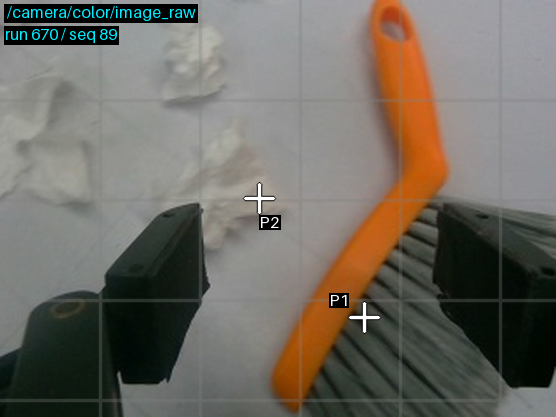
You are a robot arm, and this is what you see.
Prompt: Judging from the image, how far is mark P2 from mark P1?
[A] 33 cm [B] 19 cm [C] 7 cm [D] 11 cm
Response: [C]

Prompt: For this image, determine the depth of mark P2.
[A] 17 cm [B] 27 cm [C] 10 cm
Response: [A]

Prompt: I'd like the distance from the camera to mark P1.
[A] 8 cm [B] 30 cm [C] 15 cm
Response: [C]

